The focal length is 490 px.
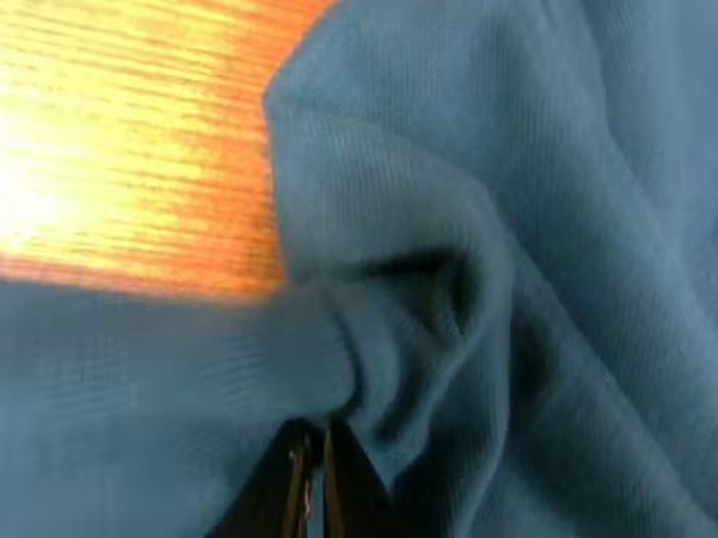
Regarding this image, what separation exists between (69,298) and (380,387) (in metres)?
0.07

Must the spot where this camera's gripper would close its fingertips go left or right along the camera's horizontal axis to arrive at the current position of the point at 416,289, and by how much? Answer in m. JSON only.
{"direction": "right", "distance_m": 0.022}

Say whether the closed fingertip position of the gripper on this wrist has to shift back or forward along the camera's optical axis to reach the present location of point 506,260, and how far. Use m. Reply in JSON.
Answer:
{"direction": "forward", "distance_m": 0.026}

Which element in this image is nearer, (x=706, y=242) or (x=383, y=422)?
(x=383, y=422)

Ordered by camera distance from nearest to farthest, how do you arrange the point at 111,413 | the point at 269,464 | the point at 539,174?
the point at 269,464 → the point at 111,413 → the point at 539,174

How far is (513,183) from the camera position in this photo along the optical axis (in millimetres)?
124

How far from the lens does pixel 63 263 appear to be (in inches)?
3.61

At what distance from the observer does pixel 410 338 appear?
0.364 ft

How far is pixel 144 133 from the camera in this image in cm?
9.8

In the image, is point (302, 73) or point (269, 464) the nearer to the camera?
point (269, 464)

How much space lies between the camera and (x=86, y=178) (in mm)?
94

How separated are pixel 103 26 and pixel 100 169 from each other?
0.099 ft

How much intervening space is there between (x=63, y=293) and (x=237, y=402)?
4.2cm

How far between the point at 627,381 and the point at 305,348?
8.6 cm

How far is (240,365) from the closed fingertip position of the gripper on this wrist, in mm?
23

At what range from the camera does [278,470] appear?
0.232 feet

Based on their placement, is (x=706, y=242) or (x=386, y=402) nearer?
(x=386, y=402)

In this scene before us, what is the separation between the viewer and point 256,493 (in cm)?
6.4

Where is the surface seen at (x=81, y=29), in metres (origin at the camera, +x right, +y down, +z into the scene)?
(-0.057, -0.049, 0.094)

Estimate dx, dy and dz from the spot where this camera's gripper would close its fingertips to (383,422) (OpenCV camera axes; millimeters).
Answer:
(14, 1, 18)

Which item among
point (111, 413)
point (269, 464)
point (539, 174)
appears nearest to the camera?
point (269, 464)

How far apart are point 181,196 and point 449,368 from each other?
0.07 metres

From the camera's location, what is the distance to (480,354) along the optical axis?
11.6cm

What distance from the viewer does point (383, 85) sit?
0.11 meters

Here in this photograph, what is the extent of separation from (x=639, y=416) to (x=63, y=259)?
14.4 centimetres

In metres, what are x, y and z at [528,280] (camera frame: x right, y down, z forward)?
(0.043, 0.003, 0.128)

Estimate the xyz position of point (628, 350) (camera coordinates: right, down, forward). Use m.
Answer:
(0.068, 0.021, 0.129)
